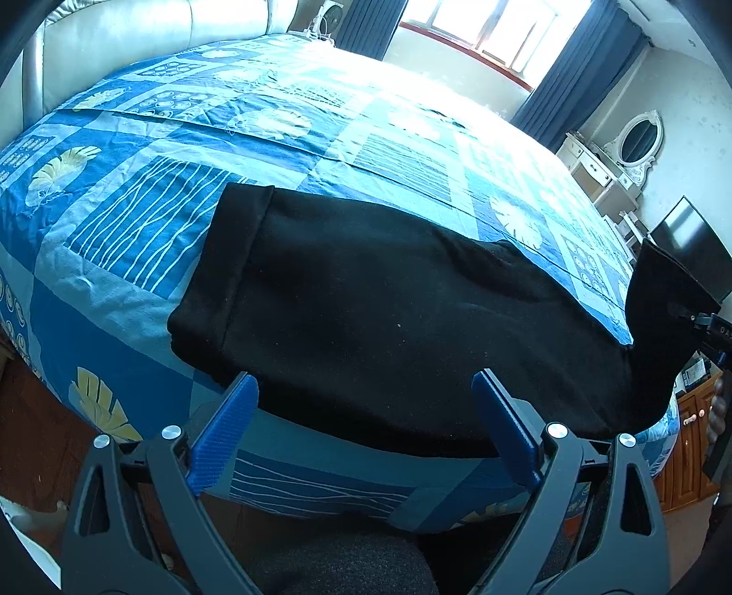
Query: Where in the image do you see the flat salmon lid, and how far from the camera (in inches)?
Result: Not in the image.
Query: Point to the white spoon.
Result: Not in view.
